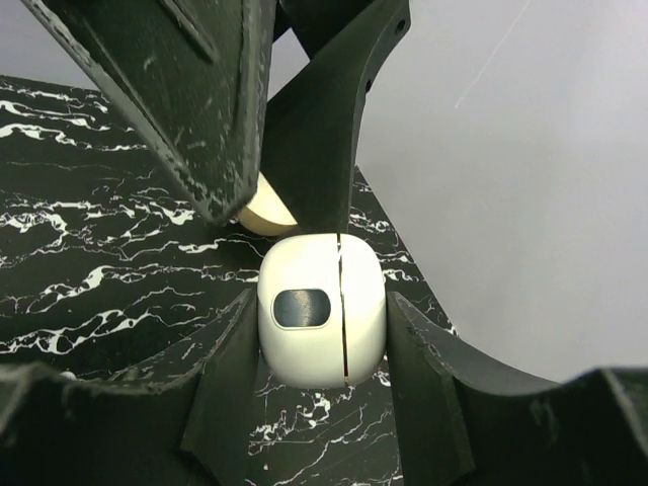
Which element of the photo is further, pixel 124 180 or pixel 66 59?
pixel 66 59

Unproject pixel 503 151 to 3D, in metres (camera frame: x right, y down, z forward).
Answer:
(0.269, -0.147, 0.603)

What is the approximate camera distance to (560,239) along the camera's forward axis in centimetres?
55.4

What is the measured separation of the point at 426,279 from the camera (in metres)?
0.736

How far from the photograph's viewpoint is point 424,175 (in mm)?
719

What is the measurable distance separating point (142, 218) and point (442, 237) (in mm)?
482

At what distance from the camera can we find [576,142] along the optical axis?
0.527 meters

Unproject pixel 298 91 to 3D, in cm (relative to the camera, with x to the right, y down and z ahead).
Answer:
(-1.4, -7.1, 18.1)

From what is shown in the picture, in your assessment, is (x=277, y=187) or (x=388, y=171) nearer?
(x=277, y=187)

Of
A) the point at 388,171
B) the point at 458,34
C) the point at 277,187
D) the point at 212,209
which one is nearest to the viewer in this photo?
the point at 212,209

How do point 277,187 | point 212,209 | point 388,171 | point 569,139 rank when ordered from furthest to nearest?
point 388,171
point 569,139
point 277,187
point 212,209

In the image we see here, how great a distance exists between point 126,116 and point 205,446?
73mm

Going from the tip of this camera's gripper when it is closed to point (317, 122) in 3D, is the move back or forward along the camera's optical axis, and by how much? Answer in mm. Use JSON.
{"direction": "forward", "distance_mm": 26}

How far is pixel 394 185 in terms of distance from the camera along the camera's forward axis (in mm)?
777

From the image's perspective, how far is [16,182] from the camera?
438 mm

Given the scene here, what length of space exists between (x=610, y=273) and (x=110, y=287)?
1.997 ft

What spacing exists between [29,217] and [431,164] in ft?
1.940

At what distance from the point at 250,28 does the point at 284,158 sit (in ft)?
0.316

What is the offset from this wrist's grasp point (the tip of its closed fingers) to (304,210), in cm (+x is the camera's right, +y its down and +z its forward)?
(-0.9, -3.6, 2.4)

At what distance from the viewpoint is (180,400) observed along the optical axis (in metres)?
0.062

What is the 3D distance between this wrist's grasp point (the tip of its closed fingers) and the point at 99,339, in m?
0.337

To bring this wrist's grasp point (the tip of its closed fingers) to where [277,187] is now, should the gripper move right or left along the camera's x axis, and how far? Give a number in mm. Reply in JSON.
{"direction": "left", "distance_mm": 21}

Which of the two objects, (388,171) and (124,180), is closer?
(124,180)

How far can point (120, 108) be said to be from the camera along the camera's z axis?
90 mm

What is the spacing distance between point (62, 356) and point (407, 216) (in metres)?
0.582

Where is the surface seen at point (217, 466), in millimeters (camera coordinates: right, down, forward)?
(-23, 45, 81)

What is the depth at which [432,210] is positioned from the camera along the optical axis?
2.337 ft
